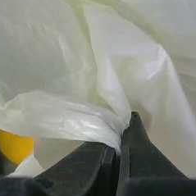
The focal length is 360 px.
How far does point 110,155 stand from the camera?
97 mm

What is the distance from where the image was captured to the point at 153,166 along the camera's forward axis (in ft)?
0.28

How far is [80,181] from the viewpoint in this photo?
0.08 meters

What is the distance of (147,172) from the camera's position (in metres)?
0.08

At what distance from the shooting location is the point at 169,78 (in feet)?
0.49

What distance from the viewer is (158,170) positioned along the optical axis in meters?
0.08
